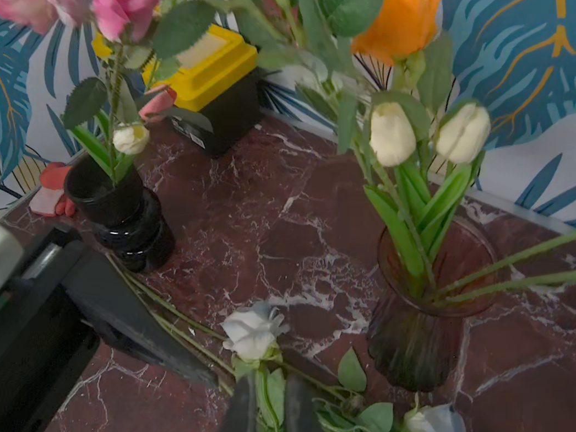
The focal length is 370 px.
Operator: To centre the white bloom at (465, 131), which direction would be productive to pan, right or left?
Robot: right
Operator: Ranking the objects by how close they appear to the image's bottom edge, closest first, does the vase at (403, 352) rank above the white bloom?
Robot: yes
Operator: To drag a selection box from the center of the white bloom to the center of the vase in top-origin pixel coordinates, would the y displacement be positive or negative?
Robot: positive
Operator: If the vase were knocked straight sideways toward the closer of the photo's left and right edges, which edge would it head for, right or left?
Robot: right
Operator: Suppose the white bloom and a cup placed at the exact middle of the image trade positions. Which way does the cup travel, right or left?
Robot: right
